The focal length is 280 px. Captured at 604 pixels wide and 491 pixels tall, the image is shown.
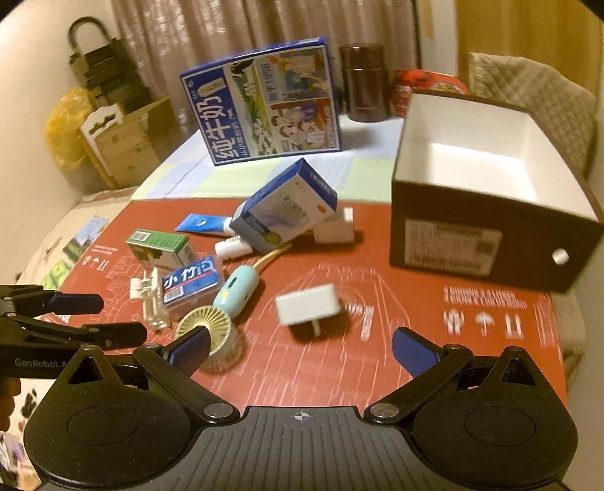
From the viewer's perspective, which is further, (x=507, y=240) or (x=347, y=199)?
(x=347, y=199)

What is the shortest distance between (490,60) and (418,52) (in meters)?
0.854

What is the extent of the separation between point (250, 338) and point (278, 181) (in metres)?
0.173

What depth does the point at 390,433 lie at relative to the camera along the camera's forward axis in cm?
4.9

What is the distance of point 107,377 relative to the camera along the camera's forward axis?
59mm

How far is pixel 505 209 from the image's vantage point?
0.665 feet

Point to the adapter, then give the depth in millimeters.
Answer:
(308, 304), 254 millimeters

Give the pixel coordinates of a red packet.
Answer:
[426, 87]

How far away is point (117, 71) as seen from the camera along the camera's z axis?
133.8 centimetres

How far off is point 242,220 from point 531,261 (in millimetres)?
332

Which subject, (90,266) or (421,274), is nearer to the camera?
(421,274)

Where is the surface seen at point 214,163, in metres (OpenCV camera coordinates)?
(-0.188, -0.213, 0.573)

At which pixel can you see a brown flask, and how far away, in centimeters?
(364, 83), 53.7 centimeters

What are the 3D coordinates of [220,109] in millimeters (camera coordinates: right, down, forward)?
(-154, -291, 472)

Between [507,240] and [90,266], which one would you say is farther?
[90,266]

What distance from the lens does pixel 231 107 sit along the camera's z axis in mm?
468

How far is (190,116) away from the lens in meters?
1.689

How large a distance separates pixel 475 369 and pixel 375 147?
0.518 metres

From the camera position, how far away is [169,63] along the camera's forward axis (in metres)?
1.387

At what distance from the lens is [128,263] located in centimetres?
41.8
